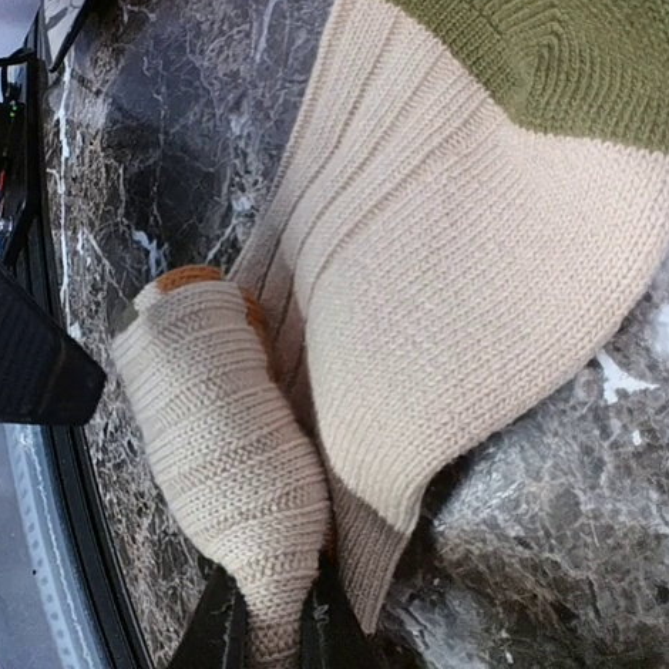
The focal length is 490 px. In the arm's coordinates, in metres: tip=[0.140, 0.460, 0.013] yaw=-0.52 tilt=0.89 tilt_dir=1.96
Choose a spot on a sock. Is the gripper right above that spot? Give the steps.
Sock: pixel (497, 153)
Spot straight below the gripper: (311, 559)
Error right in the image ≈ 0.045 m
Error up in the image ≈ 0.078 m
Image right, in the arm's axes = (cos(yaw), sin(yaw)) = (cos(-0.52), sin(-0.52)) = (0.868, -0.497)
Image up, in the arm's axes = (-sin(yaw), cos(yaw)) = (0.497, 0.868)
Move = error right · image right + error up · image up = 0.045 · (0.868, -0.497) + 0.078 · (0.497, 0.868) = (0.078, 0.045) m
Goal = tip + move = (0.140, 0.460) + (0.078, 0.045) = (0.218, 0.505) m
Distance to move = √(0.078² + 0.045²) = 0.090 m
Lined up (within 0.02 m)? 0.090 ≥ 0.02, so no
